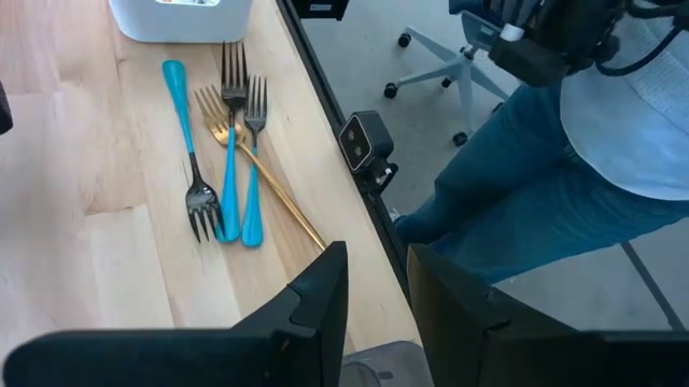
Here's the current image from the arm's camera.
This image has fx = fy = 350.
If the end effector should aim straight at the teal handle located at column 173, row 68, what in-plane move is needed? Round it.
left: 7 inches; up: 2 inches

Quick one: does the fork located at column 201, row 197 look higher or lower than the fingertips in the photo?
higher

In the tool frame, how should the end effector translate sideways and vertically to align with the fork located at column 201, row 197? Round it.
left: 5 inches; down: 2 inches

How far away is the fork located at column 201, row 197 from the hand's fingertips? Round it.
9 inches

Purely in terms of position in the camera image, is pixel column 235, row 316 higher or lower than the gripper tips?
lower

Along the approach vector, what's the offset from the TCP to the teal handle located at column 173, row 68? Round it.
11 inches

